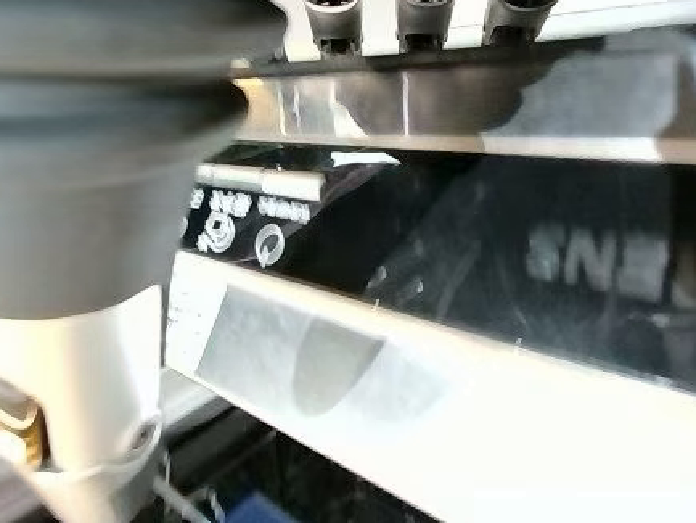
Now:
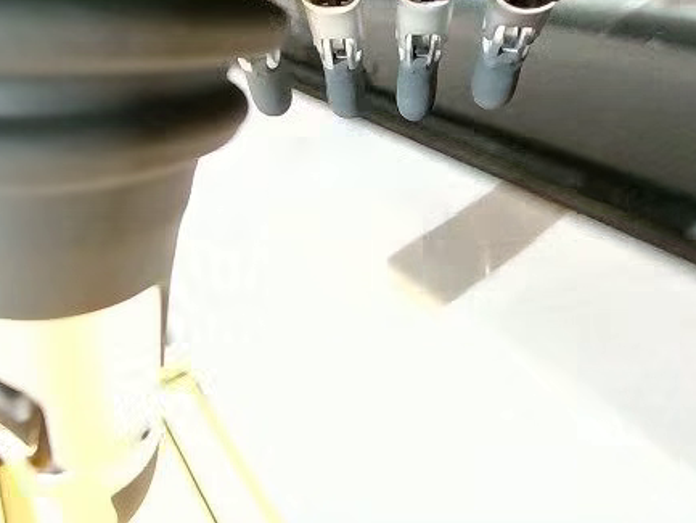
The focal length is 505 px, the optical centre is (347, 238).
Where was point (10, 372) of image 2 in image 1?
on the gripper
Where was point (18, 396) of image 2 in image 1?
on the gripper
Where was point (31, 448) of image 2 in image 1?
on the gripper
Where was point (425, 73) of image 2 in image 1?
moved
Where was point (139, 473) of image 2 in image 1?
on the gripper
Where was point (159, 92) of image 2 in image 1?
on the gripper
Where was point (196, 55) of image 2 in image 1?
on the gripper
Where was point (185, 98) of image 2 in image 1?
on the gripper
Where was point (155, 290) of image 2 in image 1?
on the gripper
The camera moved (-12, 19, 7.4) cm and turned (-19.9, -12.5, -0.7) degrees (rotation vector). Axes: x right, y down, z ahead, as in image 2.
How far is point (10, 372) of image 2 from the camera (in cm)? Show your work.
Same point in image 1: it moves with the camera, so can't triangulate
Depth ≈ 7.7 cm
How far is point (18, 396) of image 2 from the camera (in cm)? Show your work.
Same point in image 1: it moves with the camera, so can't triangulate
Depth ≈ 8.1 cm
